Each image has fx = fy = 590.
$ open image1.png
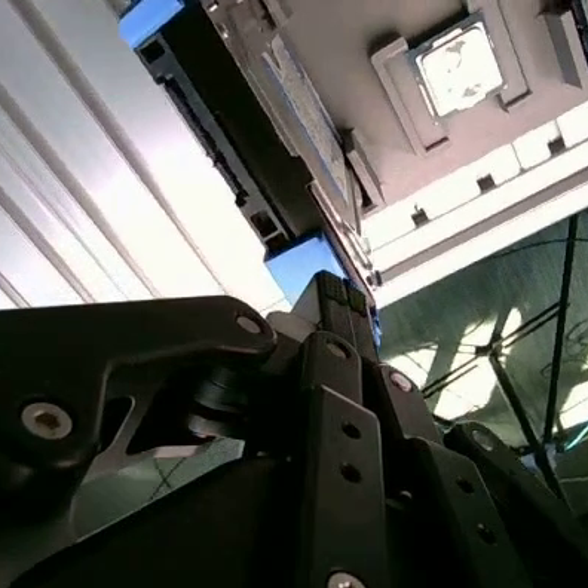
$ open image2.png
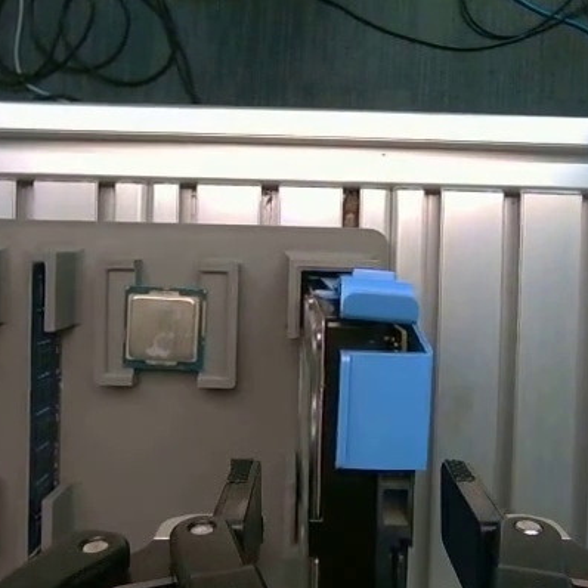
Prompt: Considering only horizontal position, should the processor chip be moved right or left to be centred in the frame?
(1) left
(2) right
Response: 2

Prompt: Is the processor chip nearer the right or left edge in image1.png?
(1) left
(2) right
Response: 2

